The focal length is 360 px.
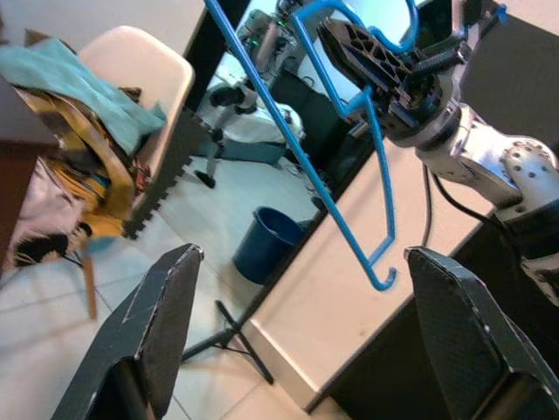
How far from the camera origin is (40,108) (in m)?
0.63

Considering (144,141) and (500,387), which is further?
(144,141)

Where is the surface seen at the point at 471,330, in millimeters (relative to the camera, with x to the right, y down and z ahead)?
(40, 26, 77)

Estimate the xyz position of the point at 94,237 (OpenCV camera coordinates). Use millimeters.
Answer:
(-389, 61, 725)

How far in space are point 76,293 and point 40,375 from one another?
23.4 cm

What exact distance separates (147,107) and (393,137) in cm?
72.6

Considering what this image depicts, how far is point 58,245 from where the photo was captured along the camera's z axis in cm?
66.2

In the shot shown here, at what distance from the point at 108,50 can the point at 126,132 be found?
0.904 ft

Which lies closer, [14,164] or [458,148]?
[458,148]

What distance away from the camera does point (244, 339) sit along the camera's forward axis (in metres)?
1.19

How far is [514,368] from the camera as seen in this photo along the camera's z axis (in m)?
0.07

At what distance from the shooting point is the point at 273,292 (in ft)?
3.97

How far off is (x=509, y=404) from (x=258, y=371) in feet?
3.89

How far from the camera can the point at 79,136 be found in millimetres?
657

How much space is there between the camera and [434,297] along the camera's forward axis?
0.10m

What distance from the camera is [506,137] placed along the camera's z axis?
298 millimetres

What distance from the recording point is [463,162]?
292 mm

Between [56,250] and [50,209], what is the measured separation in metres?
0.08

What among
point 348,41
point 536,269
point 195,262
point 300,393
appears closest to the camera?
point 195,262

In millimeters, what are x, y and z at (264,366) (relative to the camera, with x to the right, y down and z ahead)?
(-66, 514, 1156)

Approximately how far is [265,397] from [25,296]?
72.3cm

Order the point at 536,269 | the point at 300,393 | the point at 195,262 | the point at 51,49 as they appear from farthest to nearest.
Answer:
the point at 300,393, the point at 51,49, the point at 536,269, the point at 195,262

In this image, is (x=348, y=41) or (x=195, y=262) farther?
(x=348, y=41)
